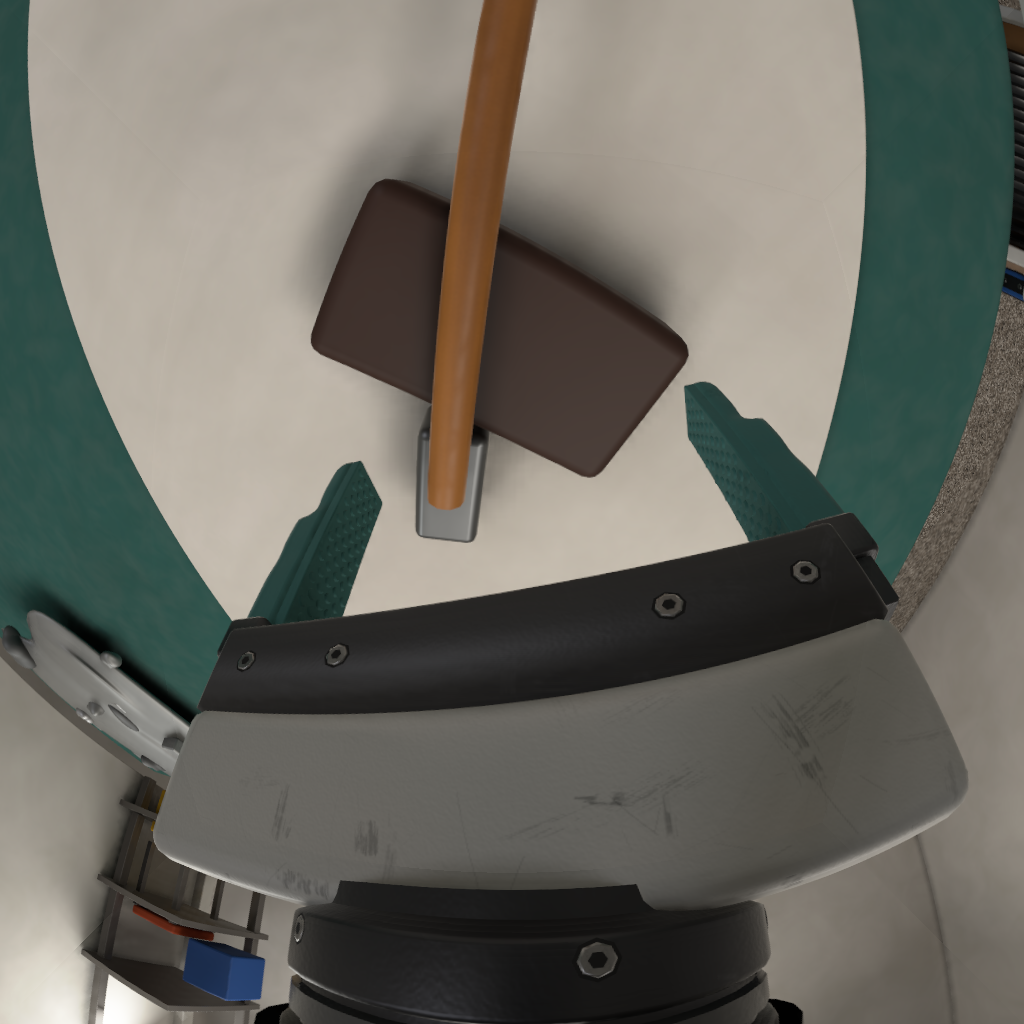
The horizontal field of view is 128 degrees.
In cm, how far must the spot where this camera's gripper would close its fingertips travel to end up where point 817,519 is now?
9.6

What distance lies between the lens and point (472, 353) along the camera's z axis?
0.24 metres

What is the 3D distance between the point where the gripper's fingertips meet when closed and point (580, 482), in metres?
0.25

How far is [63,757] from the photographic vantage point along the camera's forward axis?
1.01m

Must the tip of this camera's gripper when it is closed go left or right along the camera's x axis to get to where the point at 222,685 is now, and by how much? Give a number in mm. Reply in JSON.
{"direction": "left", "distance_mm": 55}

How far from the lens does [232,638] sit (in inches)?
2.98

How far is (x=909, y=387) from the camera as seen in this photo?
0.33m

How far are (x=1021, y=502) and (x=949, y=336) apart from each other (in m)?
1.95

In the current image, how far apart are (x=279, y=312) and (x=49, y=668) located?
0.98 meters

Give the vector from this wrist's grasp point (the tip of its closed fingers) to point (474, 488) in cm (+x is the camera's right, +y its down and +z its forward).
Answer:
(-3.0, 0.5, 17.7)

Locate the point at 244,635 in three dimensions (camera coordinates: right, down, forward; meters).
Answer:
(-0.051, 0.024, 0.076)

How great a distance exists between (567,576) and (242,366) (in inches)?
14.28

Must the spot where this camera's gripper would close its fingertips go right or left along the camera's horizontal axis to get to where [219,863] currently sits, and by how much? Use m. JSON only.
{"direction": "left", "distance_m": 0.042}

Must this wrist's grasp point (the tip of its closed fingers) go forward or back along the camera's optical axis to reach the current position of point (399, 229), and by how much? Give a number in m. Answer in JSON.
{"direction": "forward", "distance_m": 0.062}

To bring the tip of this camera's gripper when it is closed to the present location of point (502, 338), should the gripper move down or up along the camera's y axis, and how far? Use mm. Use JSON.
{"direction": "up", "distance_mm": 79}

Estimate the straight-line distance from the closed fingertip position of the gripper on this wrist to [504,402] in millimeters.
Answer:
138

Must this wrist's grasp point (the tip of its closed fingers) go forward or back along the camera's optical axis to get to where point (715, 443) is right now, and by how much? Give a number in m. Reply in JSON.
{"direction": "back", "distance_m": 0.036}

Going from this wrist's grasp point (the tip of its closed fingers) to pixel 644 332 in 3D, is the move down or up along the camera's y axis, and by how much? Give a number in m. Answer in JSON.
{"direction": "up", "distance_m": 0.084}

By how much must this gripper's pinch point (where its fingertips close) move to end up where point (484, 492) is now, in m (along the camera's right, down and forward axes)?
(-0.027, 0.005, 0.247)

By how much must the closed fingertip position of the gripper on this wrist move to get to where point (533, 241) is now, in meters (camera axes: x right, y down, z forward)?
(0.010, -0.149, 0.104)
